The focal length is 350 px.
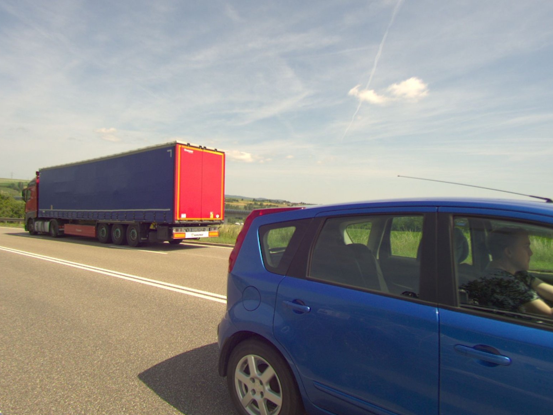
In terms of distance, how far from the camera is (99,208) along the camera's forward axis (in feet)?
52.2

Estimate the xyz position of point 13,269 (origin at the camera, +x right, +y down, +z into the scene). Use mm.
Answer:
(-6793, 1563, 8598)

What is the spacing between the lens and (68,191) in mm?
18055

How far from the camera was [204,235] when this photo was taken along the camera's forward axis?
4.63m

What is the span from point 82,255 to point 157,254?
2.52 m

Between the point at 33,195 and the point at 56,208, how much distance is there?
3081mm

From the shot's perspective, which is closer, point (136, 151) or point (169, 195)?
point (169, 195)

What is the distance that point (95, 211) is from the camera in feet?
53.3

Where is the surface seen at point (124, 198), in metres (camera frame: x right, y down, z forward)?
(-6.55, -0.40, 14.70)

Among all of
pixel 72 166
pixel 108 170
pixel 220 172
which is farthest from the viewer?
pixel 72 166

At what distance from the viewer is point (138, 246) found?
46.1ft

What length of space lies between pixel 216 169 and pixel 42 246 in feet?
31.4

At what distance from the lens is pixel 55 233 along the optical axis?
1898cm

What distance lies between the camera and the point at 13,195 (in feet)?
150

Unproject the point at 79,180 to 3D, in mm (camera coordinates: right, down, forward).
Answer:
(-10043, -1329, 17255)

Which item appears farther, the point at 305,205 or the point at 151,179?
the point at 151,179

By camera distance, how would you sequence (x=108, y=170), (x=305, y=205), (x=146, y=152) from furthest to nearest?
1. (x=108, y=170)
2. (x=146, y=152)
3. (x=305, y=205)

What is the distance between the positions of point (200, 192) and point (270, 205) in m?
9.50

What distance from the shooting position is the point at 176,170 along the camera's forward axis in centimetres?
1258

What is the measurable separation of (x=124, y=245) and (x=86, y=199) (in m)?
4.15

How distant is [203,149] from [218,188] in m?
1.34

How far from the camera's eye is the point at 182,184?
1237 centimetres

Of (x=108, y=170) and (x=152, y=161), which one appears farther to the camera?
(x=108, y=170)
